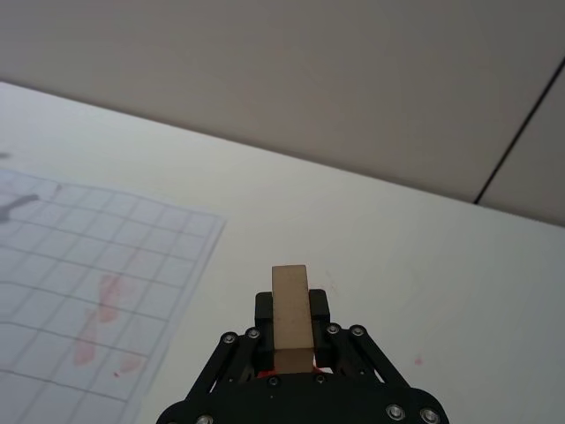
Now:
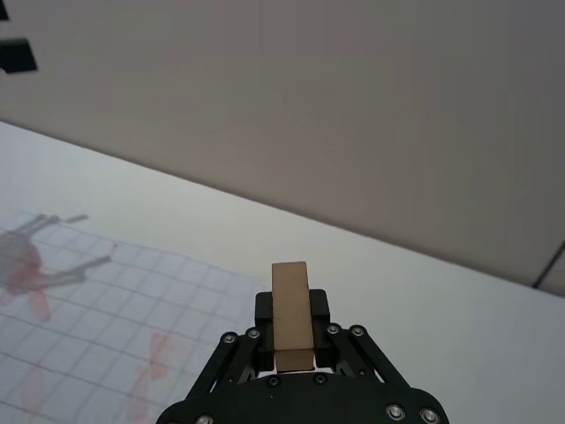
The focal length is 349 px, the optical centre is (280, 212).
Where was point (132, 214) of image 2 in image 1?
[79, 154]
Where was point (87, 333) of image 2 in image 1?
[28, 279]
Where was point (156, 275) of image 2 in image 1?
[106, 216]
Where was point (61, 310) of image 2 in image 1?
out of view
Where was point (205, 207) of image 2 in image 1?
[160, 145]
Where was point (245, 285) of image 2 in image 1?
[205, 223]
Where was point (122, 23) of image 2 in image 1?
out of view
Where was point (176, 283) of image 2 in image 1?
[128, 224]
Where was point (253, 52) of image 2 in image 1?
out of view
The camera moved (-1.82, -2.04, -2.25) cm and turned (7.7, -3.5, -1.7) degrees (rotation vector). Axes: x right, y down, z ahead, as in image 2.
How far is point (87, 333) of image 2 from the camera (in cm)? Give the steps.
In image 1: (28, 279)
Lens distortion: small
Corrected for the turn = (28, 279) rotated by (-7.7, 3.5, 1.7) degrees = (49, 318)
Disparity in x = 49 - 87 = -38 px
Pixels from centre = 49 - 280 = -231 px
Depth = (focal length · move right - pixels from centre · move ahead) / disparity = (349 · (-1.82) - (-231) · (-2.25)) / (-38) = (-635.18 - 519.75) / (-38) = -1154.93 / (-38) = 30.4 cm
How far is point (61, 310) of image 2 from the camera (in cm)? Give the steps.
In image 1: out of view, so can't triangulate
Estimated depth ≈ 31.2 cm
